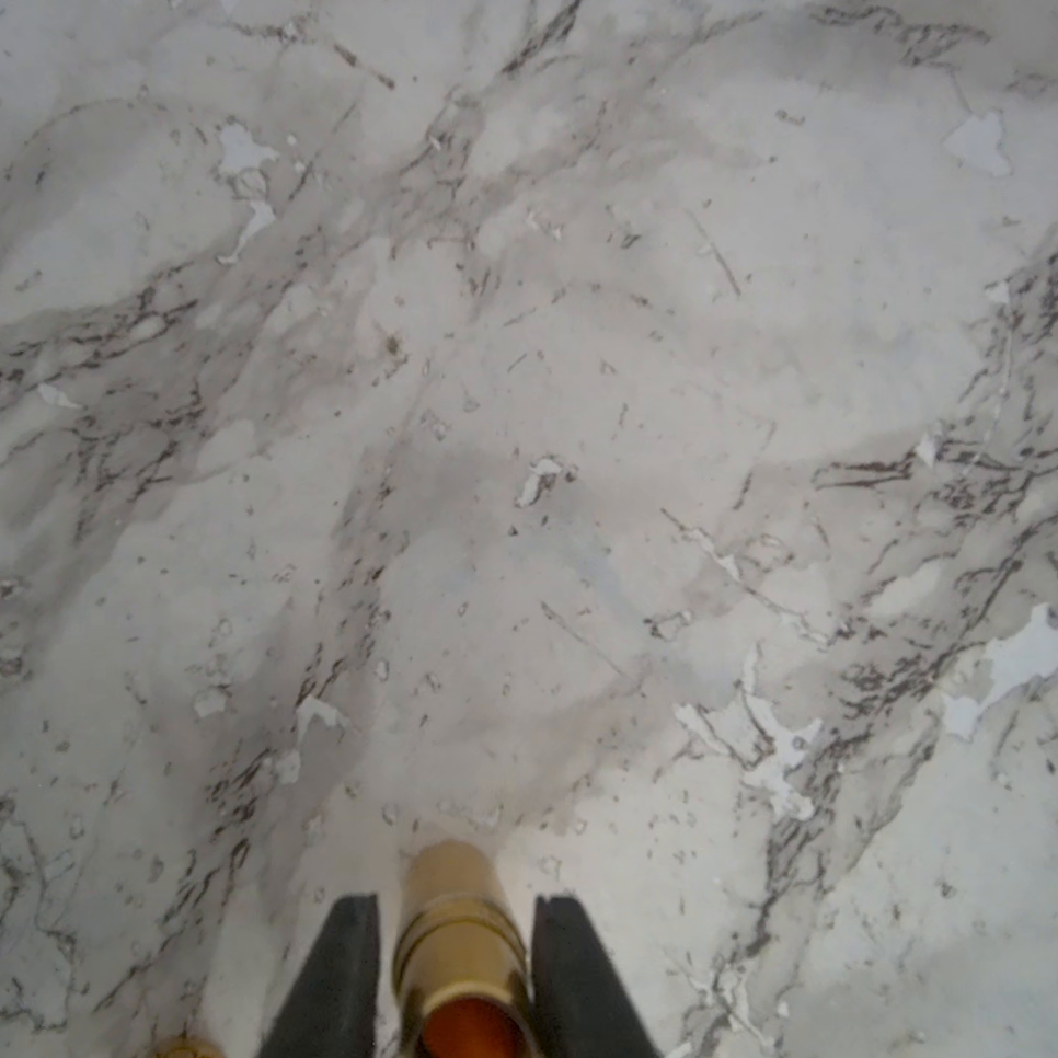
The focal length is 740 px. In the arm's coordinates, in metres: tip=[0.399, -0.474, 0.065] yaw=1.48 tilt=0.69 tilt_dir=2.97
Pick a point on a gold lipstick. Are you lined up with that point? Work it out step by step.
Gold lipstick: at (464, 988)
Where the gripper would land if it went straight down: (451, 926)
Error right in the image ≈ 0.001 m
Error up in the image ≈ -0.001 m
Image right, in the arm's axes = (cos(yaw), sin(yaw)) = (cos(1.48), sin(1.48)) = (0.091, 0.996)
Image up, in the arm's axes = (-sin(yaw), cos(yaw)) = (-0.996, 0.091)
Move = error right × image right + error up × image up = 0.001 × (0.091, 0.996) + (-0.001) × (-0.996, 0.091) = (0.001, 0.001) m
New position = tip + move = (0.399, -0.474) + (0.001, 0.001) = (0.400, -0.473) m
Length of the move = √(0.001² + 0.001²) = 0.001 m
Lined up (within 0.02 m)? 0.001 < 0.02, so yes
